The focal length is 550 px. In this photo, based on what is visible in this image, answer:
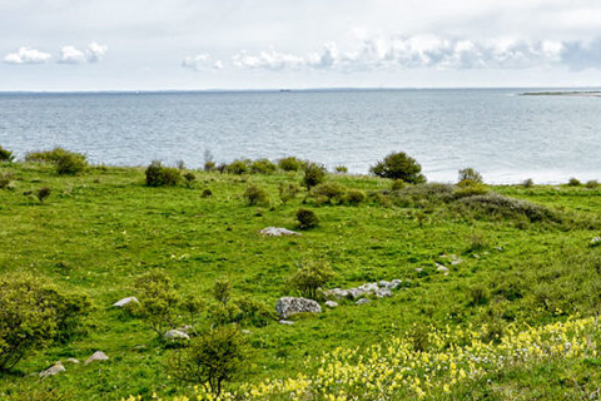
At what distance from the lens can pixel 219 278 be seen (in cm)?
2638

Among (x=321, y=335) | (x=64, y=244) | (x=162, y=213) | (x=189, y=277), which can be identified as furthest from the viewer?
(x=162, y=213)

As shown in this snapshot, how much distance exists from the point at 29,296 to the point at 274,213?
21.7 m

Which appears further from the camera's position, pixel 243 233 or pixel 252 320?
pixel 243 233

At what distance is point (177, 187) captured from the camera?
53567mm

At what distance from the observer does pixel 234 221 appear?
131 ft

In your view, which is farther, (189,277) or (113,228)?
(113,228)

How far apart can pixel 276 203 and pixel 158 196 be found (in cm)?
1035

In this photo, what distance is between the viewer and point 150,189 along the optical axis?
51.7 meters

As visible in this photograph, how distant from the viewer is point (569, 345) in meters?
10.5

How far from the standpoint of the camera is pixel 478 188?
46.2 meters

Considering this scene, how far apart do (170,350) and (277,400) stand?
357 inches

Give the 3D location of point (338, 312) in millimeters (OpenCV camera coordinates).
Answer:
(1689, 4688, 22512)

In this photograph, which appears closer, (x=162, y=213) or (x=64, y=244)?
(x=64, y=244)

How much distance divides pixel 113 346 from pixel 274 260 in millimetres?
11612

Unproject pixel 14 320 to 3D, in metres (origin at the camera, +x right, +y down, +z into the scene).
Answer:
(-9.39, 4.14, 20.57)

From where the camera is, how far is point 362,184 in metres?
55.0

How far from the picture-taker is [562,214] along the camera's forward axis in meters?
38.4

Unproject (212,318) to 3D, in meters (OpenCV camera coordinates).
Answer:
(-3.18, 4.59, 21.73)

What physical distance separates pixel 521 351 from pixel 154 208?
1445 inches

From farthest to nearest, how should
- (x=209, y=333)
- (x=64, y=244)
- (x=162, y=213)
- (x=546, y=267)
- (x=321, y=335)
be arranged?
(x=162, y=213) > (x=64, y=244) > (x=546, y=267) > (x=321, y=335) > (x=209, y=333)

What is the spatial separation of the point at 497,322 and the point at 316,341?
21.0 feet

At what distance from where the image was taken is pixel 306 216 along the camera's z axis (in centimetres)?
3799
